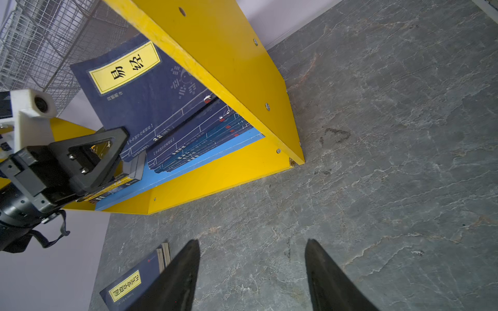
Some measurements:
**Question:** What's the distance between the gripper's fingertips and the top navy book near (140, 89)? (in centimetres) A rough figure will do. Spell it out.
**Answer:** Twenty-four centimetres

